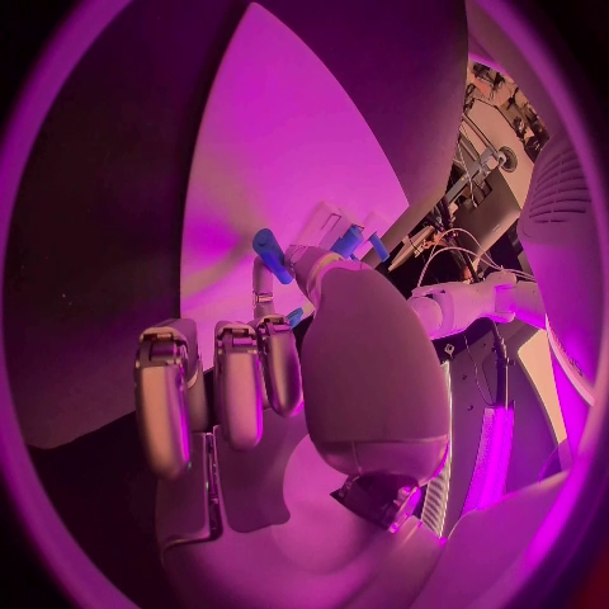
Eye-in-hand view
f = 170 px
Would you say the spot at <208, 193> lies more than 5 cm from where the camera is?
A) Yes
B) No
A) Yes

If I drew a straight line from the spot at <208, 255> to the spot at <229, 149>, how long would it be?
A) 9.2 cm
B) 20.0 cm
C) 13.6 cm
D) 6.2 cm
D) 6.2 cm

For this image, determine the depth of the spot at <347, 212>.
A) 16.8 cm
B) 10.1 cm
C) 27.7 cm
A) 16.8 cm

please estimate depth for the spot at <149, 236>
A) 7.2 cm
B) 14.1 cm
A) 7.2 cm

